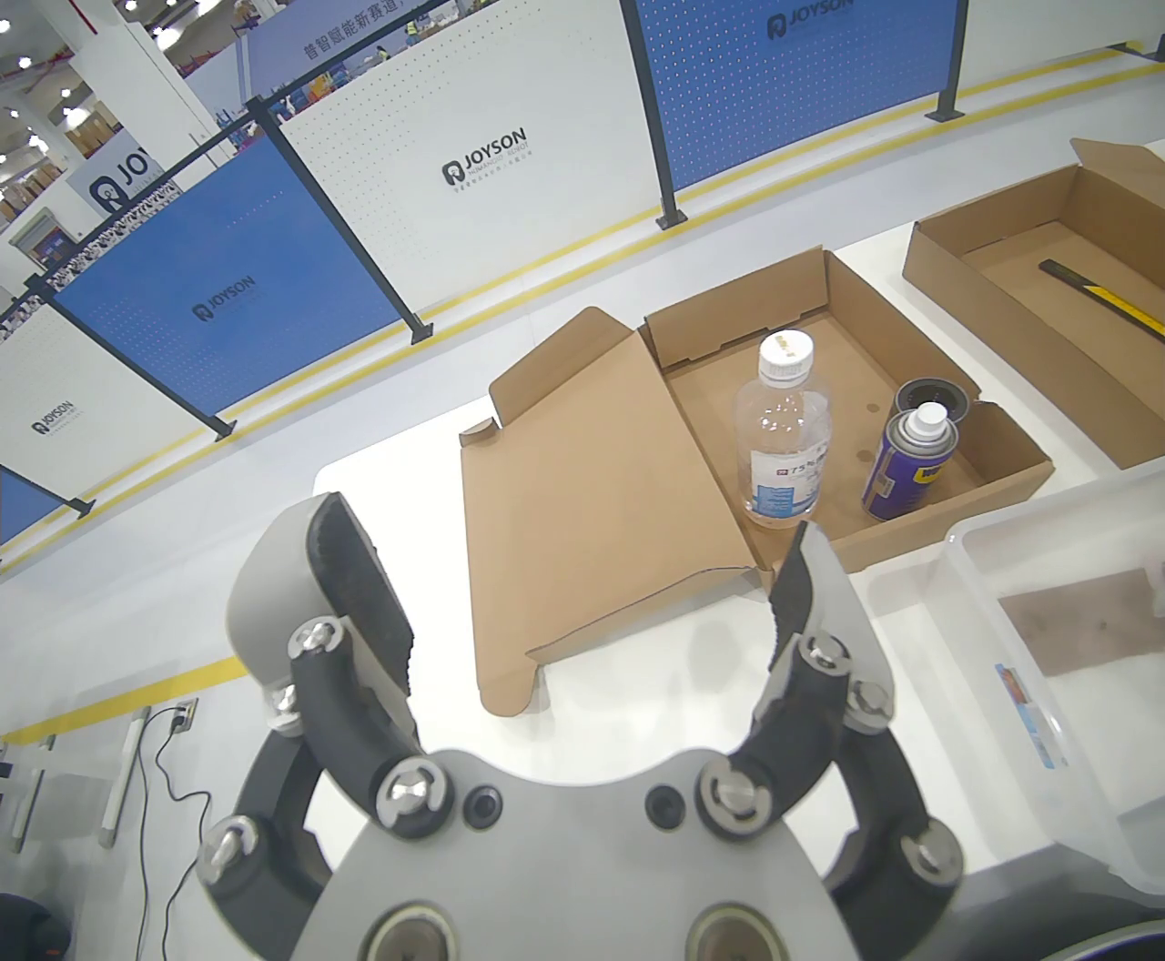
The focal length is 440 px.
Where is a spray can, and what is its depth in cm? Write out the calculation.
Position in the image: (920, 441)
Edges: (881, 443), (935, 479)
Apparent size = sqrt((935 - 881)^2 + (479 - 443)^2) = 65 px
Physical size: about 4.5 cm
Depth = focal length * physical size / apparent size = 440 * 4.5 / 65 = 30.5 cm
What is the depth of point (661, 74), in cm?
174.6
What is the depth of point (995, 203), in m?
0.427
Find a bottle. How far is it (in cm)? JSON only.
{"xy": [783, 409], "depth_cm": 27.8}
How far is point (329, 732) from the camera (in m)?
0.073
